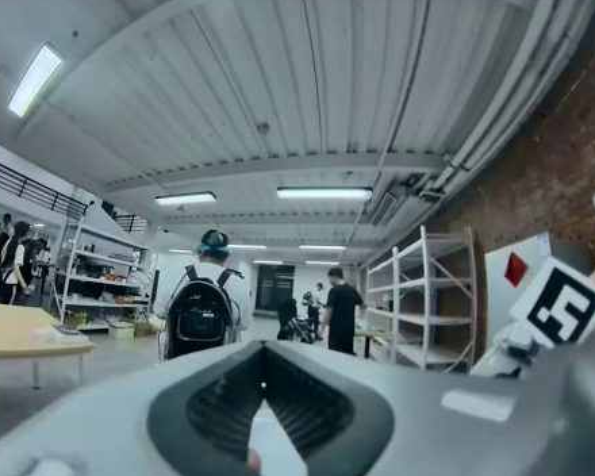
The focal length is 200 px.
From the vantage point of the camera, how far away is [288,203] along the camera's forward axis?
145.49 inches

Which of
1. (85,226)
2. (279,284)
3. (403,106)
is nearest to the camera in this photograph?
(403,106)

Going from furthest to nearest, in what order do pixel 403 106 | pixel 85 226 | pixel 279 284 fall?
1. pixel 279 284
2. pixel 85 226
3. pixel 403 106

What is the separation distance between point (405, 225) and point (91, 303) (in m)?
5.763

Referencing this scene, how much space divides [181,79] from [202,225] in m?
3.229

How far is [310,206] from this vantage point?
3794mm

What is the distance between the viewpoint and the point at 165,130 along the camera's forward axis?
180.0 centimetres

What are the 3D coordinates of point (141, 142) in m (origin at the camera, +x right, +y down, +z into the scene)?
(-1.880, -1.228, 1.910)

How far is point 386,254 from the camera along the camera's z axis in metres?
4.839

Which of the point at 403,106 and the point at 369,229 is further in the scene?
the point at 369,229

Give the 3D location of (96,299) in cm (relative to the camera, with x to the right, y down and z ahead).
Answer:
(-352.5, 113.4, 244.0)

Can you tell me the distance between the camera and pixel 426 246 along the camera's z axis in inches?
78.67

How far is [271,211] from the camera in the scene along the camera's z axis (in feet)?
13.389

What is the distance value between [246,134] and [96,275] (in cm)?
343.9

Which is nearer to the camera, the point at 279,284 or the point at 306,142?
the point at 306,142

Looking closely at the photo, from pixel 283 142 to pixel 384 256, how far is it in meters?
3.822

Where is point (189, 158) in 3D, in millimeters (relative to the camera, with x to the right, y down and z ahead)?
(-1390, -1078, 2343)

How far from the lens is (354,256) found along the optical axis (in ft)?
16.190

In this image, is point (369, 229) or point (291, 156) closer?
point (291, 156)

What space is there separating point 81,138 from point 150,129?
1129 mm

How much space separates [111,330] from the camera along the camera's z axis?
91.53 inches

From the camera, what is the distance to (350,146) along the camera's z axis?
7.242 ft

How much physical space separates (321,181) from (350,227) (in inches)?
66.83
